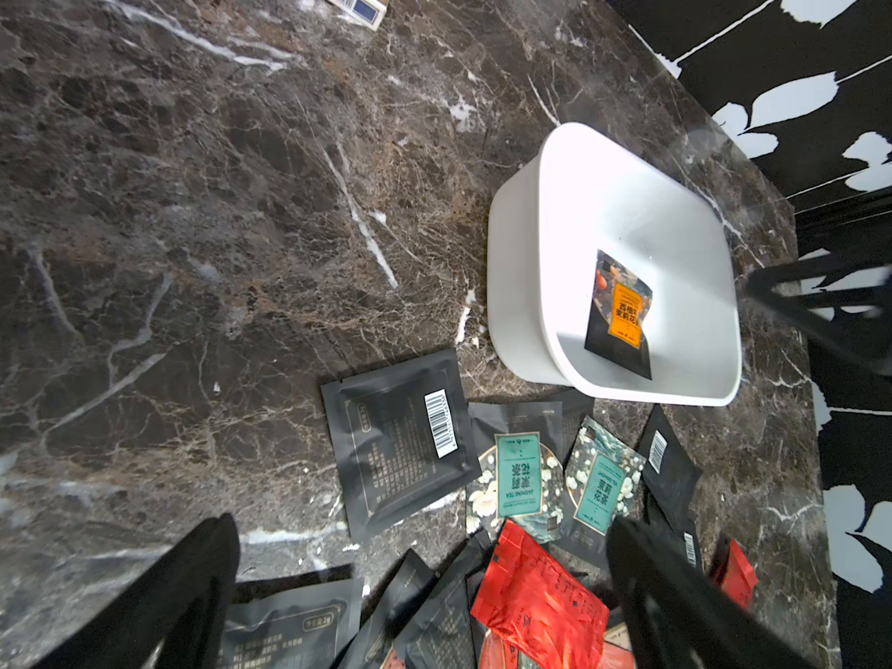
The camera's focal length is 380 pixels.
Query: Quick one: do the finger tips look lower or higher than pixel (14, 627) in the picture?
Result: Higher.
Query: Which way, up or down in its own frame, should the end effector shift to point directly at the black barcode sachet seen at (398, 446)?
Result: Down.
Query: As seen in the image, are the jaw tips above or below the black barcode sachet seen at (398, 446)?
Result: Below.
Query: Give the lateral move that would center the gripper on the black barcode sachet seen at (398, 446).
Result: Left 2 cm.
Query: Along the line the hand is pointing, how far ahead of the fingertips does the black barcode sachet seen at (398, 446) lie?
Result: 10 cm.
